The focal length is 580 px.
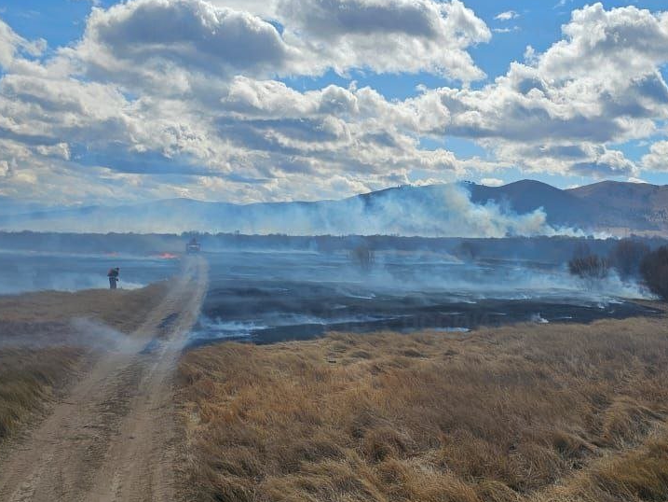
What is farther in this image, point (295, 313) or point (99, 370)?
point (295, 313)

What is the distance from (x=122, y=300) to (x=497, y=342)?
88.5 ft

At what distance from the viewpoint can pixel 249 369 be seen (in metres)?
21.3

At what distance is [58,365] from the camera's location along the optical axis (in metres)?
21.0

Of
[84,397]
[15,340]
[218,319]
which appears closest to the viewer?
[84,397]

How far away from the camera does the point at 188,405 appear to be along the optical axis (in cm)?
1710

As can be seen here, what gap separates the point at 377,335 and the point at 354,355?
6040 mm

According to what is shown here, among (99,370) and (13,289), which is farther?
(13,289)

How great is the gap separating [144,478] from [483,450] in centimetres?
657

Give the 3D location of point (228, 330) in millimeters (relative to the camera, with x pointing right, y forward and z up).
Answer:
(-5520, 33798, -4420)

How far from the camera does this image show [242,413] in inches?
612

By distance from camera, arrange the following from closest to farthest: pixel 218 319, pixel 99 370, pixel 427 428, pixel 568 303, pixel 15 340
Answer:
pixel 427 428
pixel 99 370
pixel 15 340
pixel 218 319
pixel 568 303

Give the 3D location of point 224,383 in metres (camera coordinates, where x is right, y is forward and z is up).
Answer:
(-3.23, 19.07, -4.10)

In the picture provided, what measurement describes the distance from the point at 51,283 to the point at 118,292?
29.8 meters

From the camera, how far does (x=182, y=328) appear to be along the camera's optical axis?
1303 inches

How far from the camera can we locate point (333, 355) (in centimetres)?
2613

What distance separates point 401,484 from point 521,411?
5322 millimetres

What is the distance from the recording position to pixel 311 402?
16360 millimetres

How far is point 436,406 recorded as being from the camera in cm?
1537

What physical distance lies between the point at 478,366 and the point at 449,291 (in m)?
44.2

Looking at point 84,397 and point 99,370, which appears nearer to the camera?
point 84,397

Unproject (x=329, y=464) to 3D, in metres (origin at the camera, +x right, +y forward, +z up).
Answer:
(0.00, 11.85, -4.23)

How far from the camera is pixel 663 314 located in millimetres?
45637
